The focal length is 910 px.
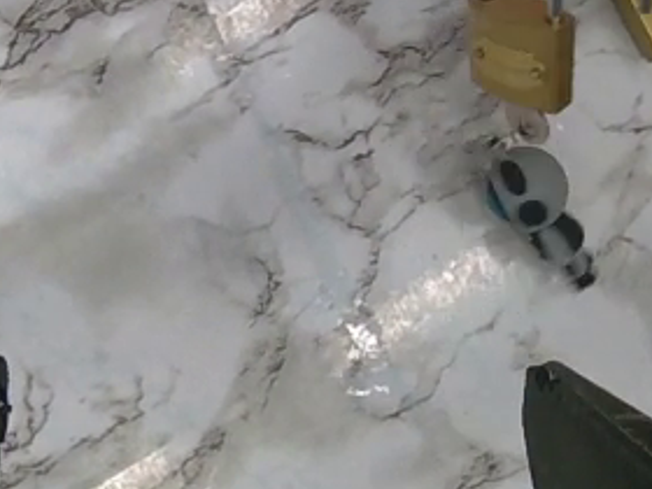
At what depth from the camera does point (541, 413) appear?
0.458 feet

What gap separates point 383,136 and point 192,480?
0.125 metres

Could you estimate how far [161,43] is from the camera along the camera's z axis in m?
0.273

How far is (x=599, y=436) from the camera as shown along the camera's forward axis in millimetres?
113

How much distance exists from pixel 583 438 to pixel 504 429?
0.653 feet

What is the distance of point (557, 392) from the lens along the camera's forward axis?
0.131 meters

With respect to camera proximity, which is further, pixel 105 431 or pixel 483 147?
pixel 483 147

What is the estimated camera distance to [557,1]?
0.971 ft

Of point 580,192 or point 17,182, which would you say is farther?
point 580,192

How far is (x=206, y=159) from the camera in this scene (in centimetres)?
27.9

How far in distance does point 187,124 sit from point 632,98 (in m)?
0.156

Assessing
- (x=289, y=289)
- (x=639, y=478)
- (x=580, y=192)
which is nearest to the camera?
(x=639, y=478)

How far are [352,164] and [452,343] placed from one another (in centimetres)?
6.9

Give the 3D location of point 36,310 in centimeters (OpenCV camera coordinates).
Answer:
(-8.6, 2.0, 26.6)

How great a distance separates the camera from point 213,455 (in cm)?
28.4

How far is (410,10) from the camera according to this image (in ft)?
0.970

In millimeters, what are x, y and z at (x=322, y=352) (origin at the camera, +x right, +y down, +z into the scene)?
(-1, 35, 293)

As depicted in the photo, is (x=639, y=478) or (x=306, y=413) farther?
(x=306, y=413)

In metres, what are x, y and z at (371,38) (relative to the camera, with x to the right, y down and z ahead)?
(0.014, -0.065, 0.292)

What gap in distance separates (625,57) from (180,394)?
0.622 ft

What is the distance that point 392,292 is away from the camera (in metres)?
0.299

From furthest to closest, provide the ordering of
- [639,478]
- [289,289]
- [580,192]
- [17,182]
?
[580,192] → [289,289] → [17,182] → [639,478]

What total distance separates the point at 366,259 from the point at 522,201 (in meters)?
0.053
